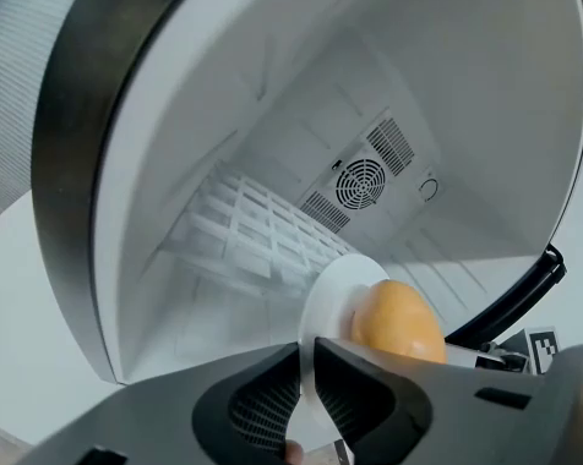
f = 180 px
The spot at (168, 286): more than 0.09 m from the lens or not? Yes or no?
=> yes
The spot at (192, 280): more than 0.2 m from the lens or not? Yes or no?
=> yes
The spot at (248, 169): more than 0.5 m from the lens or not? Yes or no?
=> no
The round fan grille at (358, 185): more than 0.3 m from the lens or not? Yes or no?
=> no
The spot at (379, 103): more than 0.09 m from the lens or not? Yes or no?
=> yes
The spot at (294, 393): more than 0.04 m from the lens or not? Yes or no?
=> yes
